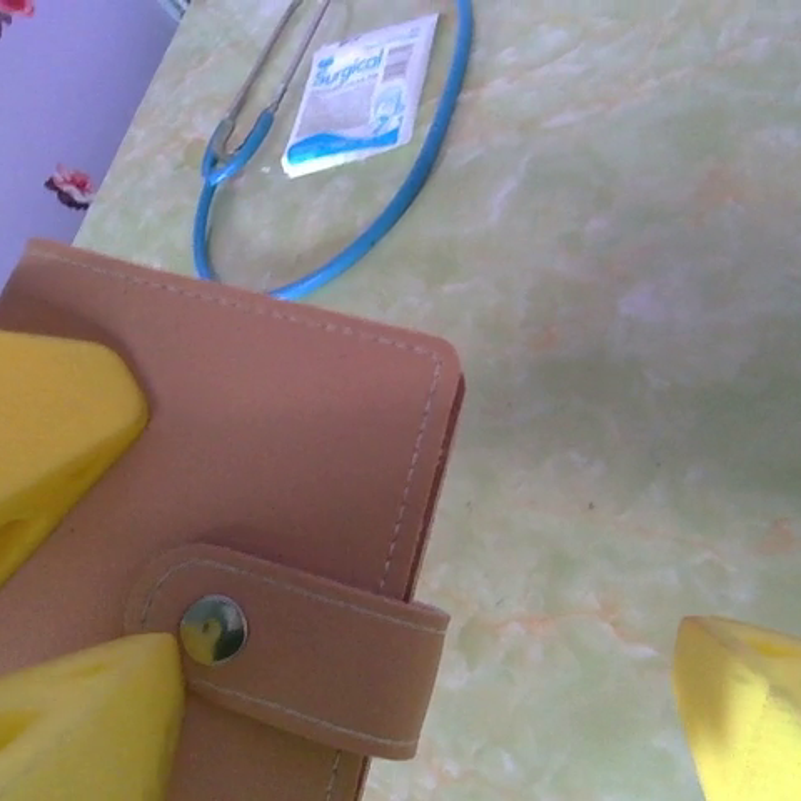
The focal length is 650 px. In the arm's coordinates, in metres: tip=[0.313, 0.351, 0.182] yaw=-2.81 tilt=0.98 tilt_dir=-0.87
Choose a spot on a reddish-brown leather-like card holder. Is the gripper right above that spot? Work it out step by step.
Reddish-brown leather-like card holder: at (274, 488)
Where the gripper would land: (427, 656)
Error right in the picture ≈ -0.018 m
Error up in the picture ≈ 0.024 m
Picture right, in the arm's axes = (cos(yaw), sin(yaw)) = (cos(-2.81), sin(-2.81)) = (-0.946, -0.326)
Picture up, in the arm's axes = (-sin(yaw), cos(yaw)) = (0.326, -0.946)
Move = error right × picture right + error up × picture up = -0.018 × (-0.946, -0.326) + 0.024 × (0.326, -0.946) = (0.025, -0.017) m
Goal = tip + move = (0.313, 0.351) + (0.025, -0.017) = (0.338, 0.334) m
Length of the move = √(0.025² + (-0.017)²) = 0.030 m
Lined up (within 0.02 m)? 0.030 ≥ 0.02, so no
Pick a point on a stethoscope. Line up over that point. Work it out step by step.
Stethoscope: at (222, 162)
Where the gripper would land: (427, 656)
Error right in the picture ≈ -0.232 m
Error up in the picture ≈ 0.348 m
Picture right, in the arm's axes = (cos(yaw), sin(yaw)) = (cos(-2.81), sin(-2.81)) = (-0.946, -0.326)
Picture up, in the arm's axes = (-sin(yaw), cos(yaw)) = (0.326, -0.946)
Move = error right × picture right + error up × picture up = -0.232 × (-0.946, -0.326) + 0.348 × (0.326, -0.946) = (0.333, -0.254) m
Goal = tip + move = (0.313, 0.351) + (0.333, -0.254) = (0.646, 0.097) m
Length of the move = √(0.333² + (-0.254)²) = 0.419 m
Lined up before the move (within 0.02 m)? 0.419 ≥ 0.02, so no
